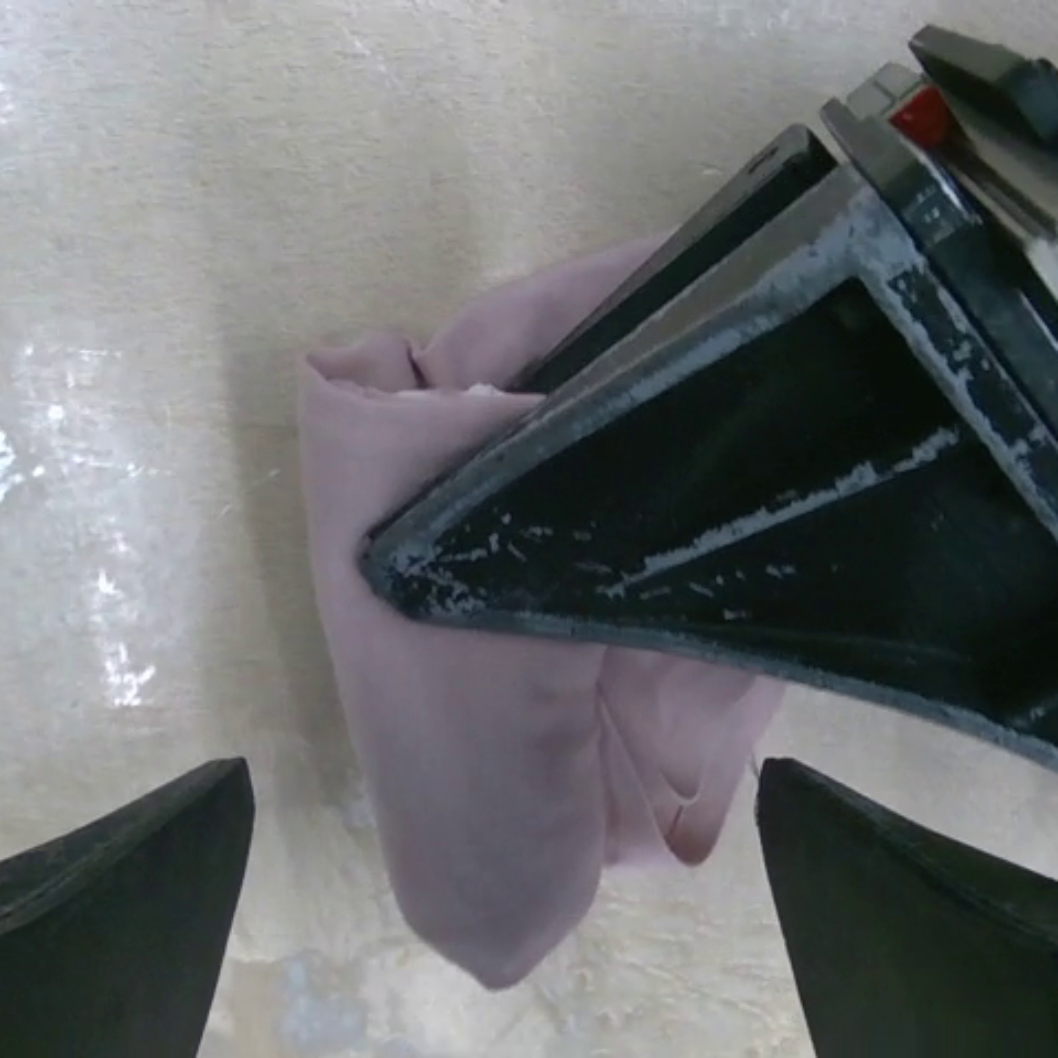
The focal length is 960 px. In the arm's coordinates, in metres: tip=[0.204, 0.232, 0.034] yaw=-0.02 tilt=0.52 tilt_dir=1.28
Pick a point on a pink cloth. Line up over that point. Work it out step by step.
Pink cloth: pixel (556, 750)
Where the gripper would land: (499, 766)
Error right in the image ~ 0.010 m
Error up in the image ~ 0.001 m
Image right, in the arm's axes = (cos(yaw), sin(yaw)) = (cos(-0.02), sin(-0.02)) = (1.000, -0.020)
Image up, in the arm's axes = (-sin(yaw), cos(yaw)) = (0.020, 1.000)
Move = error right * image right + error up * image up = 0.010 * (1.000, -0.020) + 0.001 * (0.020, 1.000) = (0.010, 0.001) m
New position = tip + move = (0.204, 0.232) + (0.010, 0.001) = (0.214, 0.233) m
Distance to move = sqrt(0.010**2 + 0.001**2) = 0.010 m
Already lined up (within 0.02 m)? 0.010 < 0.02, so yes
